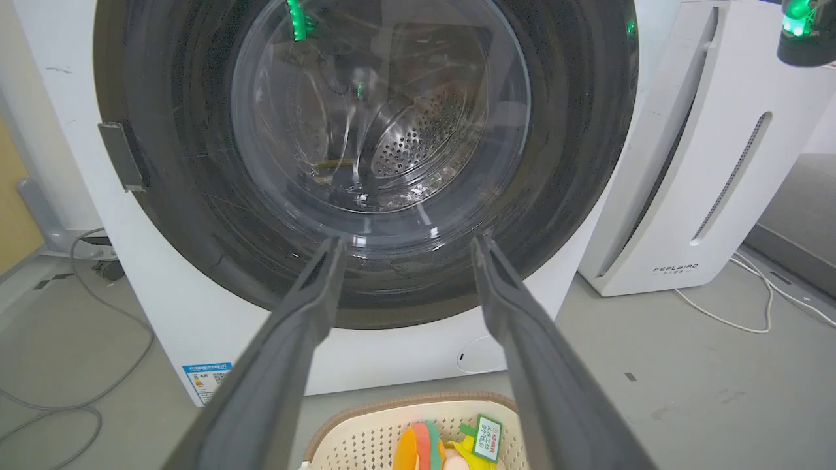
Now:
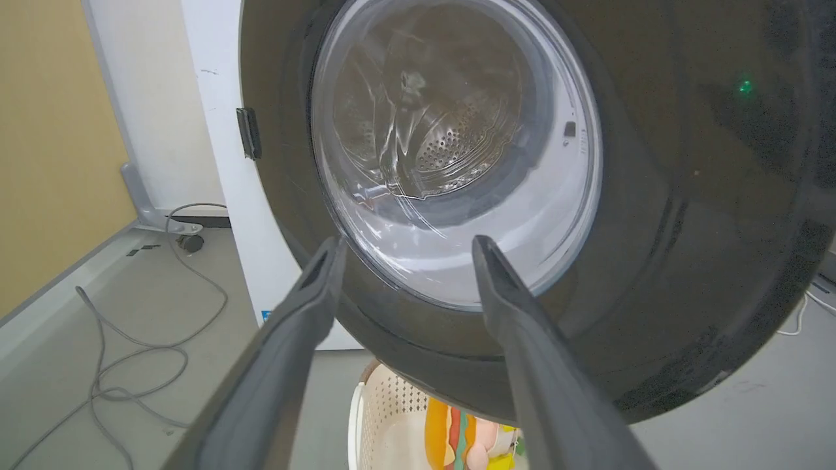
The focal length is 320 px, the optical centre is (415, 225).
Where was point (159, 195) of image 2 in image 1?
[71, 214]
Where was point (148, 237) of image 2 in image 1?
[60, 264]
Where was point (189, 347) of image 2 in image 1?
[104, 405]
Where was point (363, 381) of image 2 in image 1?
[307, 459]
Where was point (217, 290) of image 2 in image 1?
[140, 328]
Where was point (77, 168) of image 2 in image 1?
out of view
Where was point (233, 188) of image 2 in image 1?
[116, 227]
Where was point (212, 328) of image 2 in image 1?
[133, 377]
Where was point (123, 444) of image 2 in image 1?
out of view
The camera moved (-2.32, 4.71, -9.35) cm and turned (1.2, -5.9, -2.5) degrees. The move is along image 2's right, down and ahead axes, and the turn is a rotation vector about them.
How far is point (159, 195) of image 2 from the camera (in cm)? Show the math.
Match in image 1: (71, 214)
Lens distortion: too large to triangulate
Estimated depth ≈ 102.0 cm
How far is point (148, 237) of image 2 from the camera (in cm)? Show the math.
Match in image 1: (60, 264)
Lens distortion: too large to triangulate
Estimated depth ≈ 102.0 cm
